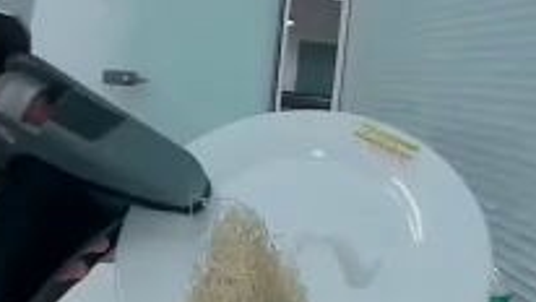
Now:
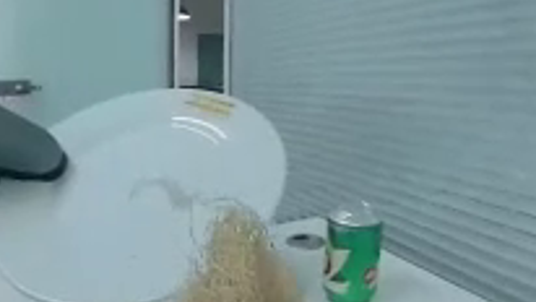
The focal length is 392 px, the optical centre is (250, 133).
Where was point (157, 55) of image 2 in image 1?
[263, 61]
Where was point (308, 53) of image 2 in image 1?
[426, 79]
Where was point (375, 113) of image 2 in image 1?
[497, 155]
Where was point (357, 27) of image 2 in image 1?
[486, 59]
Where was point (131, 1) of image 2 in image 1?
[241, 5]
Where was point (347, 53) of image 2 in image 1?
[471, 85]
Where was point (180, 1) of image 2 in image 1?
[290, 7]
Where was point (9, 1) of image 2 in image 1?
out of view
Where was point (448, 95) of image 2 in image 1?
out of view
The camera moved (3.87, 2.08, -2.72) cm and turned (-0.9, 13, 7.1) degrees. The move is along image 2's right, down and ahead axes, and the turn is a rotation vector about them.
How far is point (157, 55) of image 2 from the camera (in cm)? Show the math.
Same point in image 1: (263, 61)
Lens distortion: small
With the camera's turn undone = (263, 61) rotated by (0.9, -13, -7.1) degrees = (163, 58)
Disparity in x = 163 - 157 = 6 px, too small to triangulate
Depth ≈ 207.1 cm
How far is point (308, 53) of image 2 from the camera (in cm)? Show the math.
Same point in image 1: (426, 79)
Lens distortion: too large to triangulate
Depth ≈ 86.5 cm
